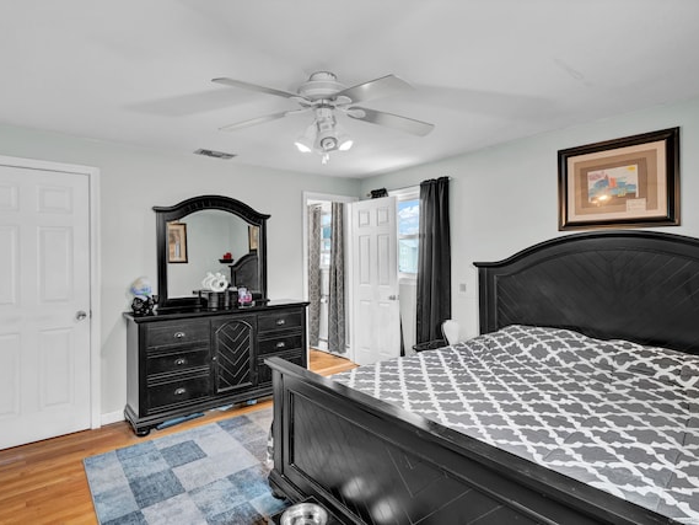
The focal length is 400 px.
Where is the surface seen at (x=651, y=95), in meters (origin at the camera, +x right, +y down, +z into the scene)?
(1.88, -1.04, 2.56)

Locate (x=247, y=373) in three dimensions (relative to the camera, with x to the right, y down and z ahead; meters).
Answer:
(-0.94, 1.02, 3.70)

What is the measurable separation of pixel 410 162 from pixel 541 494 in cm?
363

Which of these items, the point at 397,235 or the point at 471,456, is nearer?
the point at 471,456

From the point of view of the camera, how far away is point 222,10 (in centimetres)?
160

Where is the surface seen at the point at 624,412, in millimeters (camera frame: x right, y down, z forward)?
(1315, 717, 1968)

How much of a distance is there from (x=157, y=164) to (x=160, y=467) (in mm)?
2507

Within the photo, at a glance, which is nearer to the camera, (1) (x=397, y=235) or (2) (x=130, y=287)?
(2) (x=130, y=287)

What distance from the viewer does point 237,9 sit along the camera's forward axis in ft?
5.22

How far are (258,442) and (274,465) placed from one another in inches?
28.7

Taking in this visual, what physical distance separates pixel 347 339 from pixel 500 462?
4.37m

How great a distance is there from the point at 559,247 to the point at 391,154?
1705 mm

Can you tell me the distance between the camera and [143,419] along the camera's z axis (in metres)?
3.11

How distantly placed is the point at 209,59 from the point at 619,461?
246 cm

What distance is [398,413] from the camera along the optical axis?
1.51m

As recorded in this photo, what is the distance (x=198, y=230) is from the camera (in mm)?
3862

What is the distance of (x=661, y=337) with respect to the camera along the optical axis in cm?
270

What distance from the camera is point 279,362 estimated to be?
2.32 m

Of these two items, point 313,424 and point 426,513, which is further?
point 313,424

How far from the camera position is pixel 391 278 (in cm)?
452

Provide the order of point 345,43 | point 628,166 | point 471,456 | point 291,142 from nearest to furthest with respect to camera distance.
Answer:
point 471,456, point 345,43, point 628,166, point 291,142

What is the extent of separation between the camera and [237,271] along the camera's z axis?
411 centimetres

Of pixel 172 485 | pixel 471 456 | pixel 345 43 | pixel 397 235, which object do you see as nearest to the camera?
pixel 471 456
